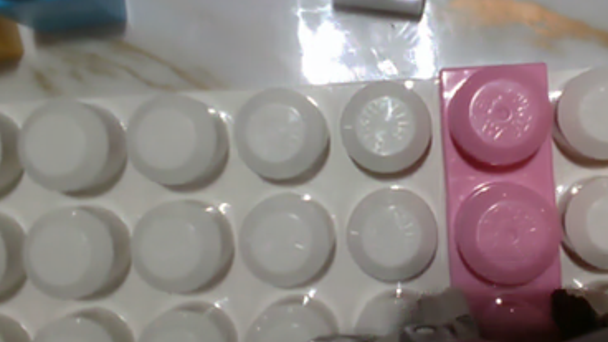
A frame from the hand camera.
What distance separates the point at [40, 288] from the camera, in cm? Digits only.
23.4

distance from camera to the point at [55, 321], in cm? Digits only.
23.4

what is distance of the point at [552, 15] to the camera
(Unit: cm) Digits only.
24.6

